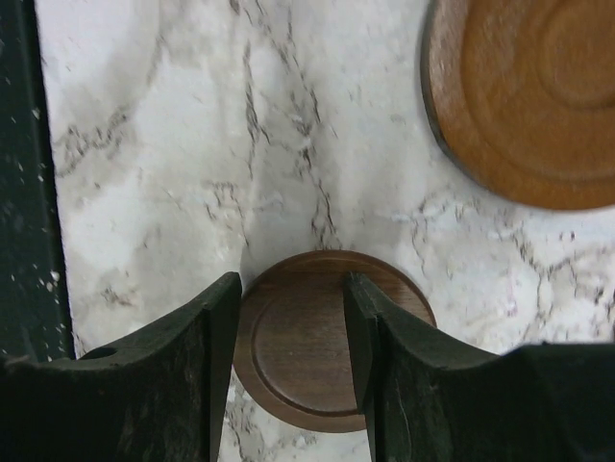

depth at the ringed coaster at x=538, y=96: 0.126 m.
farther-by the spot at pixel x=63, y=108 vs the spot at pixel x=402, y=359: 0.073 m.
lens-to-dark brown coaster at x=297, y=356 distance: 0.165 m.
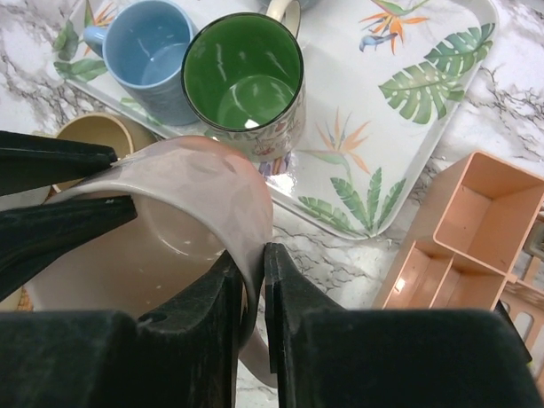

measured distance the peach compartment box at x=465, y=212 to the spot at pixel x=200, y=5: 0.383 m.
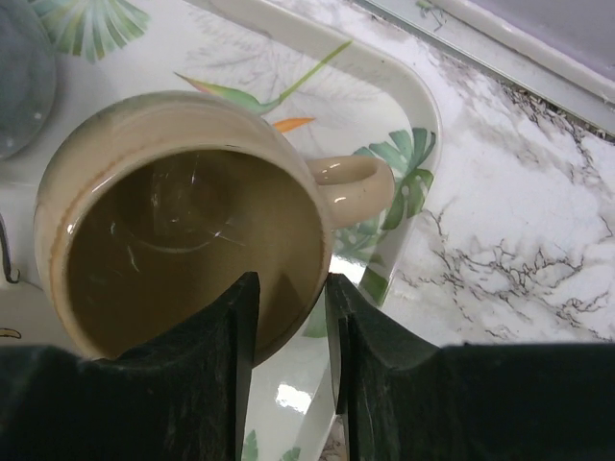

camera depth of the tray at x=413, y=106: 0.210 m.
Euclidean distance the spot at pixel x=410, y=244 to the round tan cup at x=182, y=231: 0.127 m.
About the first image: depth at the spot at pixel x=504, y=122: 0.128 m.
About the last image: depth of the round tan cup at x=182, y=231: 0.176 m.
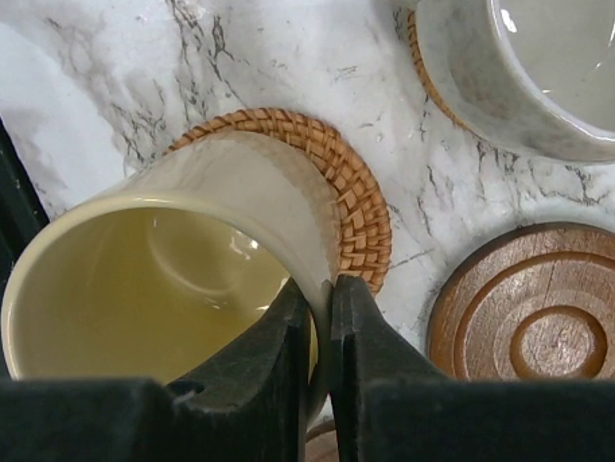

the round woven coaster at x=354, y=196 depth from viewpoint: 0.217 m.
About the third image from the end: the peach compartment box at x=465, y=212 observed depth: 0.359 m.
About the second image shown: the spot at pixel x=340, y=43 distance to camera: 0.392 m.
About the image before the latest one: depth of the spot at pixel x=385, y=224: 0.215 m.
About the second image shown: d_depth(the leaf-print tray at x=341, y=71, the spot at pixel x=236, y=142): 0.083 m.
